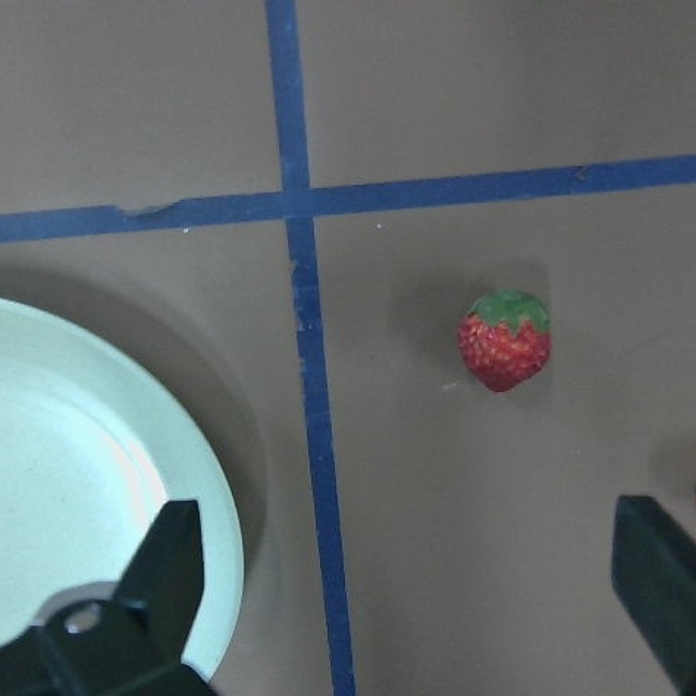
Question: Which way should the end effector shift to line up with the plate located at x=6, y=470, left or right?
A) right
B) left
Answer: B

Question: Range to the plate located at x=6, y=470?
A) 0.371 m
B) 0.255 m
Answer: B

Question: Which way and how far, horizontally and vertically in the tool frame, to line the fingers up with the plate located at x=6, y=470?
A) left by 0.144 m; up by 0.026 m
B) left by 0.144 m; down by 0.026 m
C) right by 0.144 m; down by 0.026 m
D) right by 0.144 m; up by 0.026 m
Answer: B

